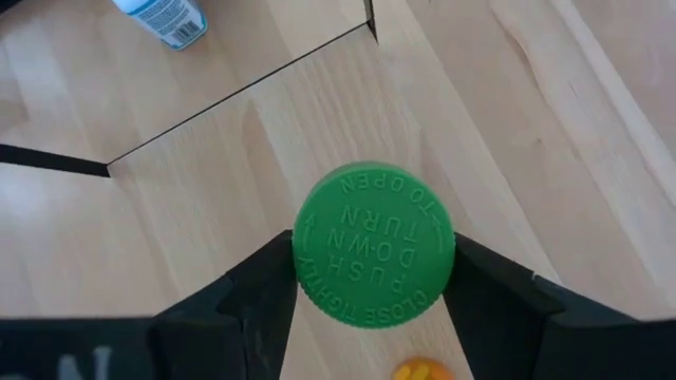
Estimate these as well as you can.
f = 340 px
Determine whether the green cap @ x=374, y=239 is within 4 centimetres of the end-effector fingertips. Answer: Yes
